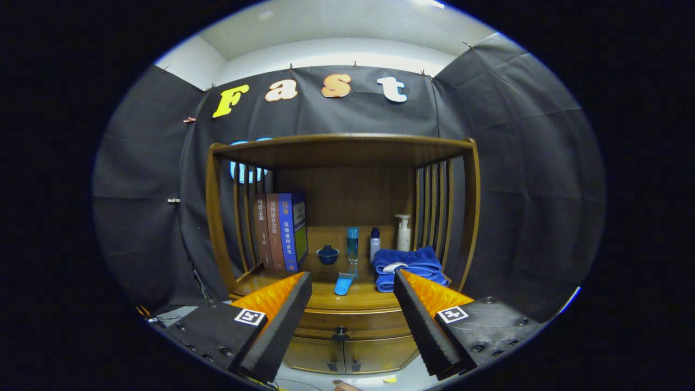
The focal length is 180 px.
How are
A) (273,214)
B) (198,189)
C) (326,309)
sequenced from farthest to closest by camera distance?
(198,189), (273,214), (326,309)

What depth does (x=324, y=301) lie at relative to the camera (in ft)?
1.096

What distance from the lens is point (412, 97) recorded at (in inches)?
42.37

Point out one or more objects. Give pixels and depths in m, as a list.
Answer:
- towel (410, 266): 0.389 m
- wooden cabinet (342, 228): 0.662 m

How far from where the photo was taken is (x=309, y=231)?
2.182 ft

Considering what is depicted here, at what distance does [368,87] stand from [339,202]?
107.4cm

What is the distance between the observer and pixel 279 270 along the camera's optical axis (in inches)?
19.01

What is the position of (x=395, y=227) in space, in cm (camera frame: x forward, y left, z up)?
(65.4, -16.7, -10.9)

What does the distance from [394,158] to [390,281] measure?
36.6cm

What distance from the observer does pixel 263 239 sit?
478 mm

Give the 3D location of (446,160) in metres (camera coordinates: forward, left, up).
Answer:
(0.409, -0.251, 0.128)

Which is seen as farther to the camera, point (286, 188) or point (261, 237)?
point (286, 188)

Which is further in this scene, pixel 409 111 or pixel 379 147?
pixel 409 111

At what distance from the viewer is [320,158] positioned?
457 millimetres

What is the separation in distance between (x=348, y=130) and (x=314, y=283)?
98.5cm

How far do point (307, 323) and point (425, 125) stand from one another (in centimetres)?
136.8

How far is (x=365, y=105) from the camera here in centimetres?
104.8

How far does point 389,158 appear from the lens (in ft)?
1.517
